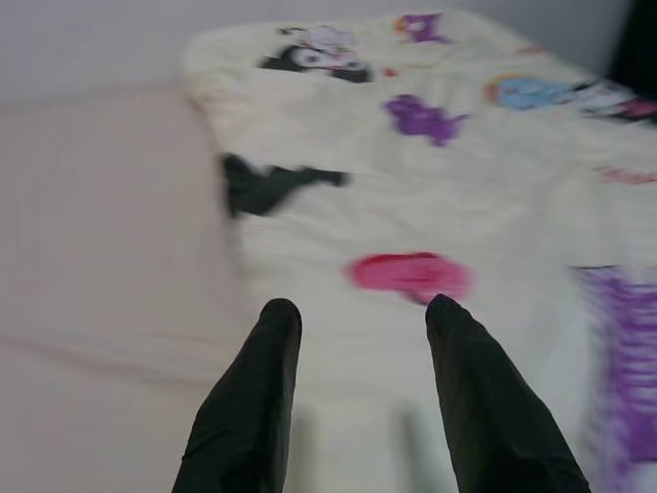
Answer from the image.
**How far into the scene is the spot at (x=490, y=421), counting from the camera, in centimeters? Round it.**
7 cm

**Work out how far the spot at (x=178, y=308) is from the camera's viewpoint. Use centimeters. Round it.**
34 cm

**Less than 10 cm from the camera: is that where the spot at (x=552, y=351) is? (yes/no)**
No

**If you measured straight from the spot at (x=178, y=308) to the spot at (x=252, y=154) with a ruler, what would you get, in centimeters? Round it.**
17 cm

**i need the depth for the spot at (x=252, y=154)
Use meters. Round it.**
0.42 m

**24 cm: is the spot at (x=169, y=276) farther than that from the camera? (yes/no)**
Yes

